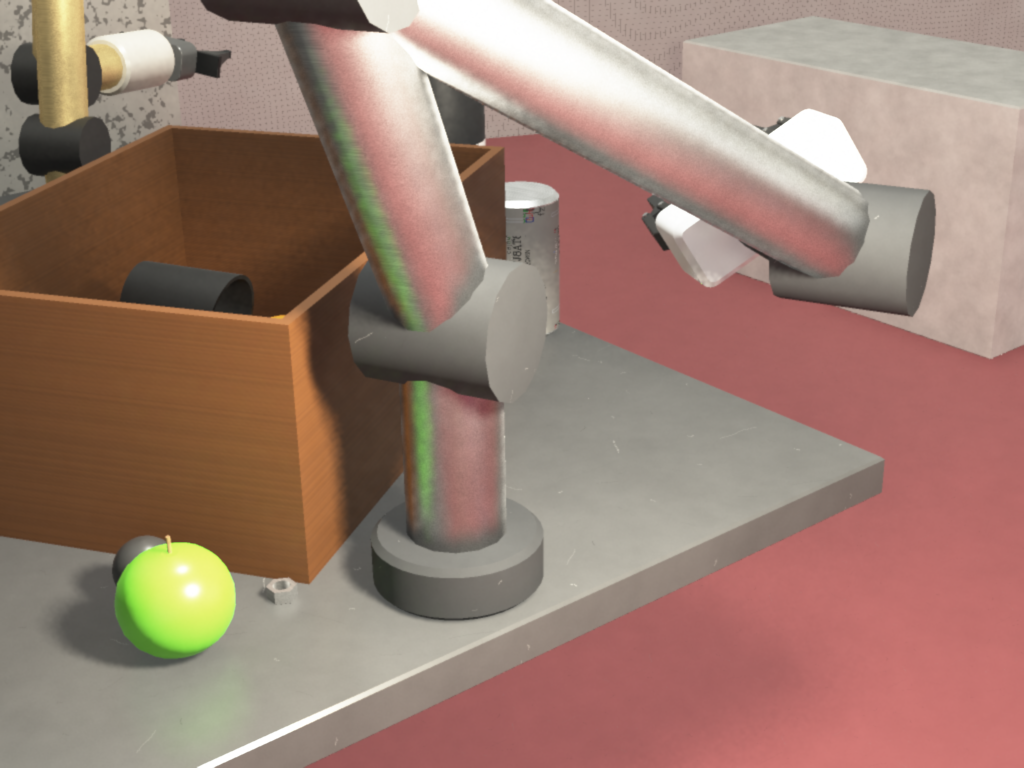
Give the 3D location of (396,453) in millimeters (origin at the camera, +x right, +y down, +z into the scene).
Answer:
(-80, 48, 1055)

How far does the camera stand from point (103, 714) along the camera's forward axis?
81.6cm

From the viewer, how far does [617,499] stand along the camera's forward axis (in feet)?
3.38

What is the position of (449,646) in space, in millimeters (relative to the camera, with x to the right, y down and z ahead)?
(-36, 149, 870)

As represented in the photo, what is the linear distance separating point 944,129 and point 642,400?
1884mm

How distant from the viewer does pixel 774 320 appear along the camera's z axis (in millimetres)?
3123

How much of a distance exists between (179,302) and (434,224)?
36.0 centimetres

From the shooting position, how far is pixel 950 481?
2461 mm

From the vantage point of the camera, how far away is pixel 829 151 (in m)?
1.09

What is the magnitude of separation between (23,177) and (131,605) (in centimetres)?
101.5

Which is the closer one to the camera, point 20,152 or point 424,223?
point 424,223

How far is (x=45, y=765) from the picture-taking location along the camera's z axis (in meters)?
0.78

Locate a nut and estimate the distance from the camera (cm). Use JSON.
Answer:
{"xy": [282, 591], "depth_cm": 91.1}

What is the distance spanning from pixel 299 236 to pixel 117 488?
397mm

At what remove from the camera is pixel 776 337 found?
9.967 feet

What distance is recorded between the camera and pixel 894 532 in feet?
7.59

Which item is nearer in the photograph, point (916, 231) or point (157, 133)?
point (916, 231)

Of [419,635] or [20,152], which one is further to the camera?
[20,152]
